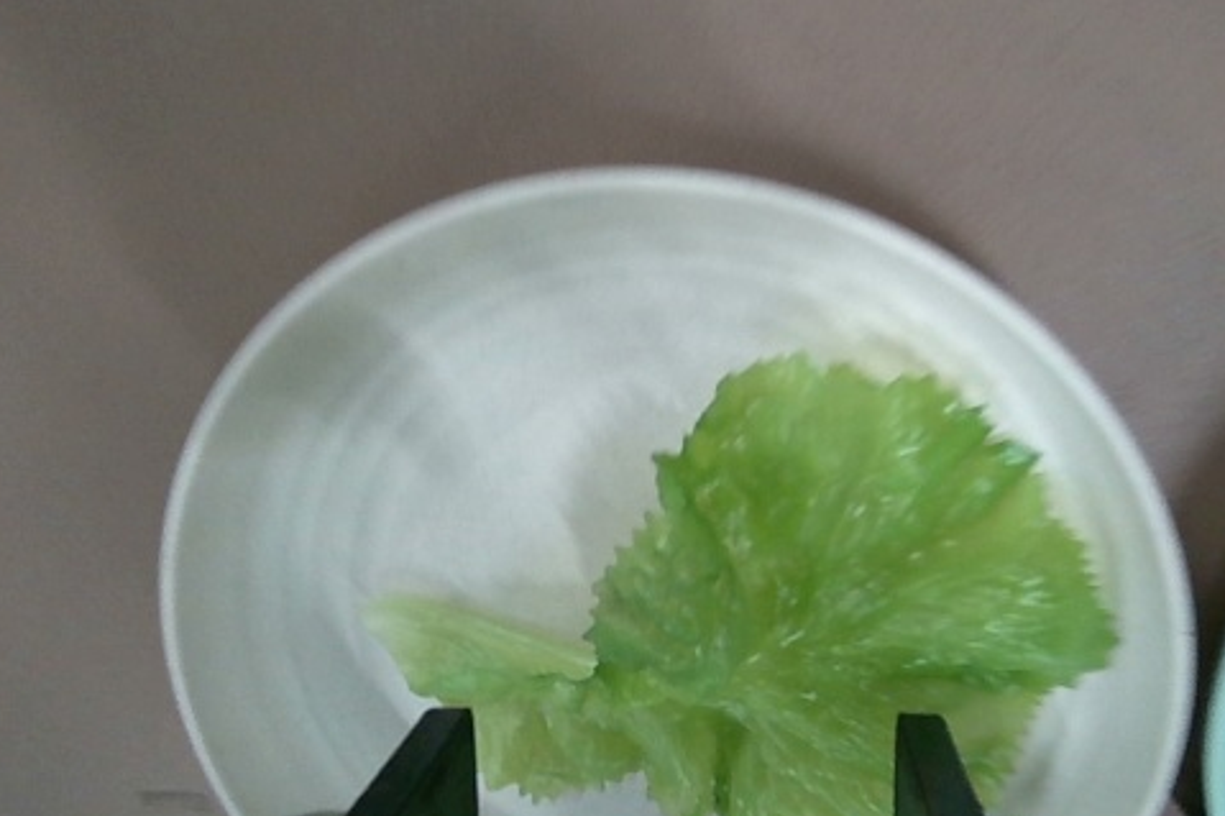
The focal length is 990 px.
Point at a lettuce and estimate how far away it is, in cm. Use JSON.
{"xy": [814, 594], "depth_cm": 18.8}
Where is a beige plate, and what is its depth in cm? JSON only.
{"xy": [405, 431], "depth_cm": 22.0}
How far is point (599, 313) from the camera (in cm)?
20.8
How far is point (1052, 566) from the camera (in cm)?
19.1
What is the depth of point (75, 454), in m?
0.245
